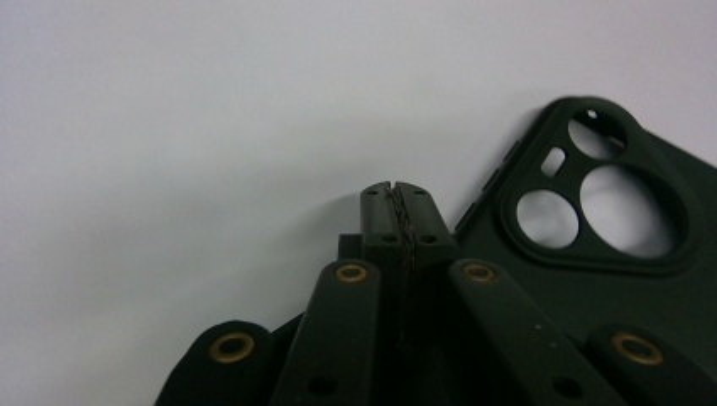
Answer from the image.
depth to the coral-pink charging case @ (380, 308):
No coral-pink charging case in view
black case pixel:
(611, 254)
